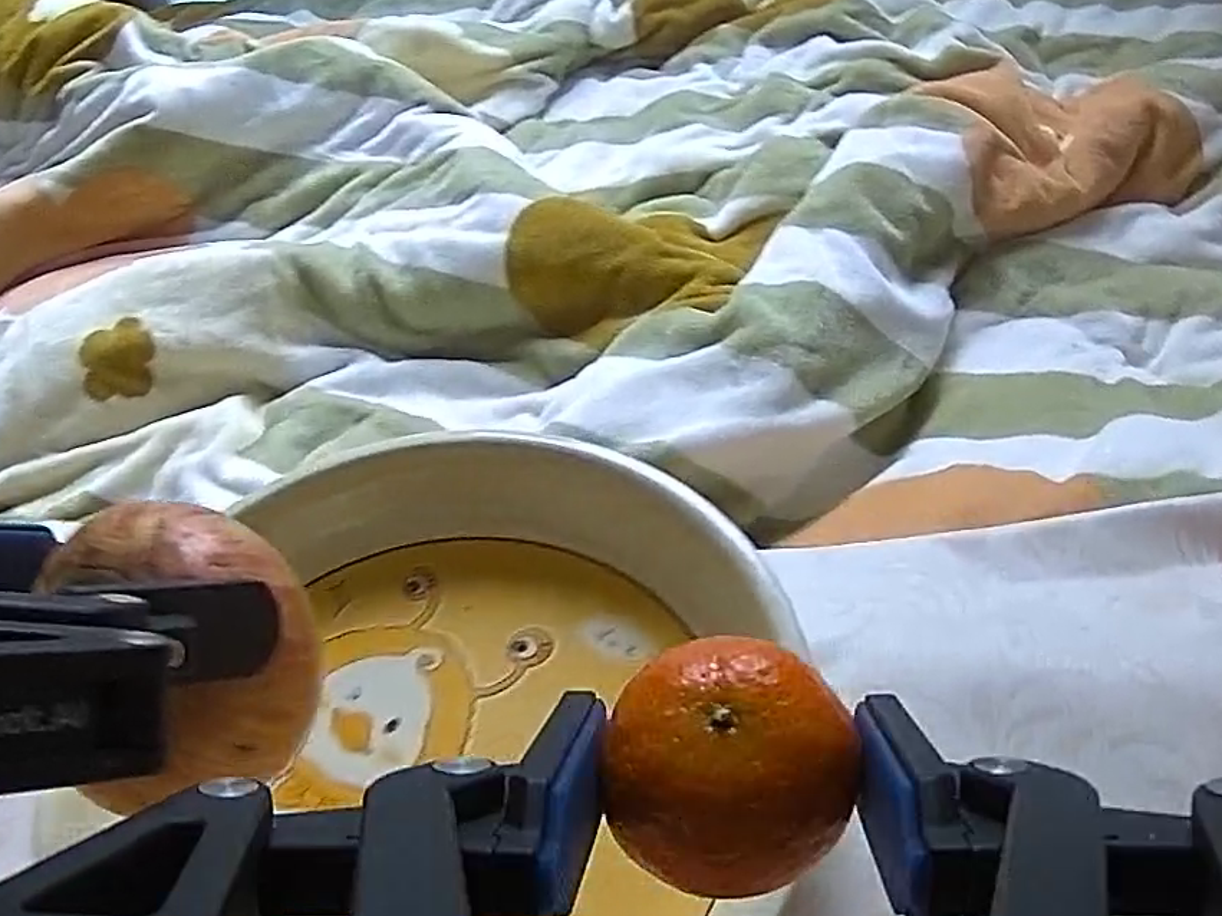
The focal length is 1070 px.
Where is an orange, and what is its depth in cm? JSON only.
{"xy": [725, 767], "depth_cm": 12.0}
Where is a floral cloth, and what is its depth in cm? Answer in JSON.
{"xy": [1209, 672], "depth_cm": 25.8}
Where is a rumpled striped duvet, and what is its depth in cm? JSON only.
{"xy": [635, 227], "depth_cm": 66.9}
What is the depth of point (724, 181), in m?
0.781
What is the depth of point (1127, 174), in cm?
72.8
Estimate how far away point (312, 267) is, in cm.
68.8
